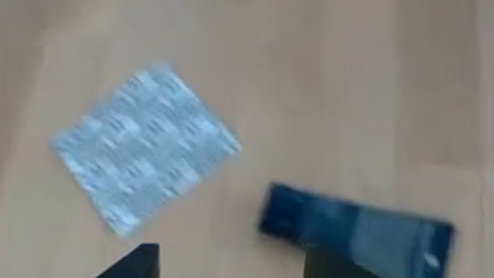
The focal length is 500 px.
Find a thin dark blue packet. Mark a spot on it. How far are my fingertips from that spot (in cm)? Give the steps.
Where the fingertips would meet: at (231, 267), depth ≈ 11.0 cm
Thin dark blue packet: at (394, 243), depth ≈ 26.0 cm
Forward = object depth − fingertip depth = 26.0 − 11.0 = 15.0 cm
Right of the fingertips ≈ 9.9 cm
Down from the fingertips ≈ 1.4 cm
Distance = √(forward² + right² + down²) = √(15.0² + 9.9² + 1.4²) = 18.0 cm
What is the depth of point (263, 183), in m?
0.29
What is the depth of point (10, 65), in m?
0.34
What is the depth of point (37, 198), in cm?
30.6
